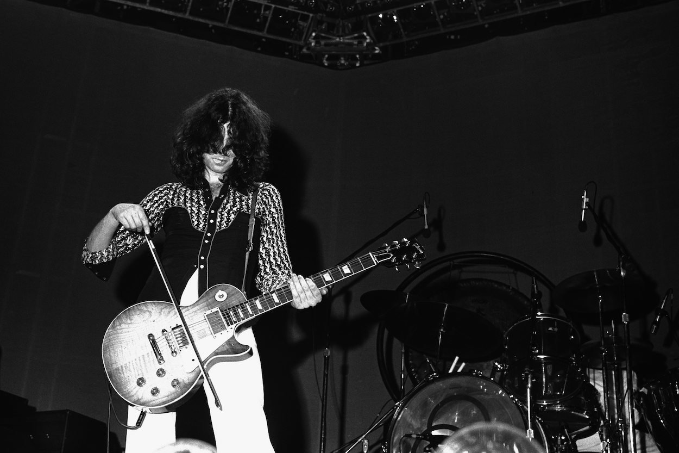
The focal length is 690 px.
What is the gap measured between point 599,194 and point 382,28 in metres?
2.08

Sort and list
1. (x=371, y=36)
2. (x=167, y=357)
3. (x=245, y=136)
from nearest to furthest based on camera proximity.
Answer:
(x=167, y=357) → (x=245, y=136) → (x=371, y=36)

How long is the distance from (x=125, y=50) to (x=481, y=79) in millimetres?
2680

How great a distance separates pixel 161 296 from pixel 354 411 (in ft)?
7.99

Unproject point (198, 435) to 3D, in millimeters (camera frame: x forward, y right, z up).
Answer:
(3986, -812, -1202)

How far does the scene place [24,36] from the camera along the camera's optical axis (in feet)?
15.6

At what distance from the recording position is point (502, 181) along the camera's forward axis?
16.7 feet

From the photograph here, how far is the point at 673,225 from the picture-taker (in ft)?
14.9

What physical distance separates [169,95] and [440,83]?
2095 millimetres

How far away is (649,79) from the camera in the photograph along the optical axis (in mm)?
4906

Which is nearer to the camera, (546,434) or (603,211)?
(546,434)

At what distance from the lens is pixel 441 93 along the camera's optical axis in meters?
5.45

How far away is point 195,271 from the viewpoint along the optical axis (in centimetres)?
275

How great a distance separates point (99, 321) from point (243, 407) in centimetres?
226

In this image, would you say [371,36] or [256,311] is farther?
[371,36]

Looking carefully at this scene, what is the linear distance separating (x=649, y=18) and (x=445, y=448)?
3523 mm

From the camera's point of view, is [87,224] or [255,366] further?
[87,224]

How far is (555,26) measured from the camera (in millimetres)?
5297

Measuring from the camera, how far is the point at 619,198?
15.6 ft

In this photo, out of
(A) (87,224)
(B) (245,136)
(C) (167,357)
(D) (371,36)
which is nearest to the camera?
(C) (167,357)

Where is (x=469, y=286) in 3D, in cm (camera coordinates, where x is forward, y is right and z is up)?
(490, 92, -43)

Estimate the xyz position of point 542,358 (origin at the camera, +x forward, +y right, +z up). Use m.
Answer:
(3.88, 1.14, -0.74)

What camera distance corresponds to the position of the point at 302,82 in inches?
217
